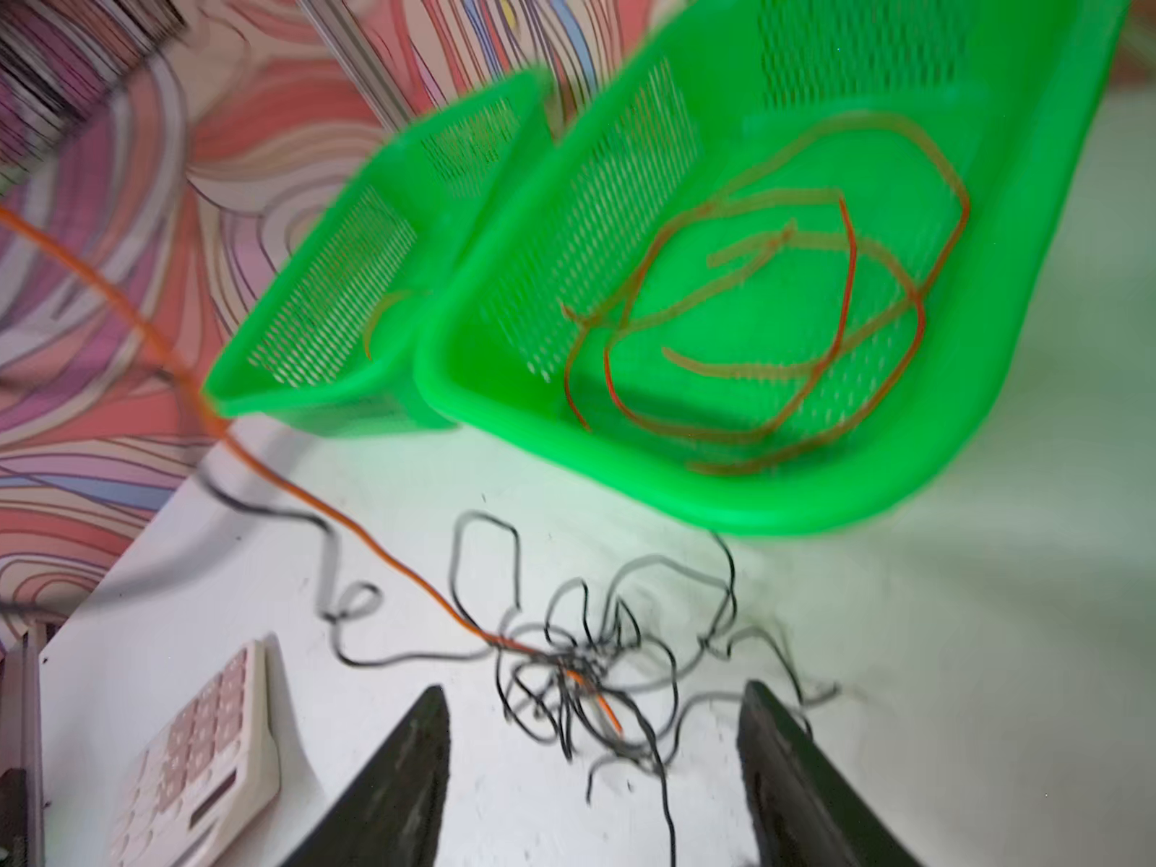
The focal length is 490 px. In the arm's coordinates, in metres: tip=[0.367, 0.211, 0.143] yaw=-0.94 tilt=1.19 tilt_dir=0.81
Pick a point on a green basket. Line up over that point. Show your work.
Green basket: at (991, 70)
Spot straight below the gripper: (730, 787)
Error right in the image ~ 0.226 m
Error up in the image ~ 0.331 m
Image right, in the arm's axes = (cos(yaw), sin(yaw)) = (cos(-0.94), sin(-0.94)) = (0.590, -0.808)
Image up, in the arm's axes = (-sin(yaw), cos(yaw)) = (0.808, 0.590)
Move = error right * image right + error up * image up = 0.226 * (0.590, -0.808) + 0.331 * (0.808, 0.590) = (0.401, 0.013) m
New position = tip + move = (0.367, 0.211) + (0.401, 0.013) = (0.768, 0.224) m
Length of the move = sqrt(0.401**2 + 0.013**2) = 0.401 m
Already lined up (within 0.02 m)? 0.401 >= 0.02, so no
